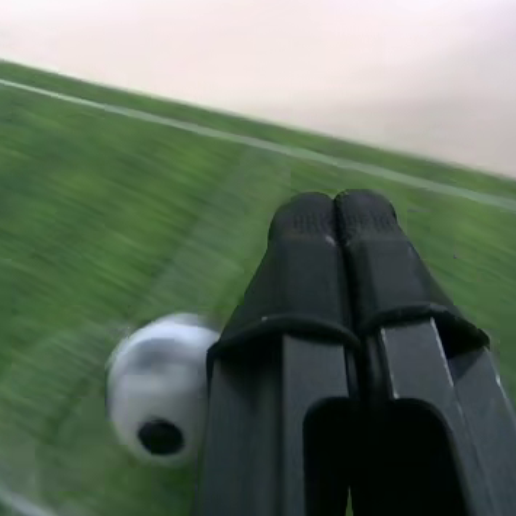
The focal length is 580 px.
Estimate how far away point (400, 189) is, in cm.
15.8
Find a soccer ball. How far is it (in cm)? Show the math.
Location: (156, 369)
Edge pixels: (146, 461), (167, 317)
Span in the image = sqrt((167 - 146)**2 + (461 - 317)**2) = 146 px
Real span ~ 2.2 cm
Distance from the camera = focal length * real span / span in the image = 580 * 2.2 / 146 = 8.7 cm
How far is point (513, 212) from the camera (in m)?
0.15
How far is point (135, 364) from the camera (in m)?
0.09
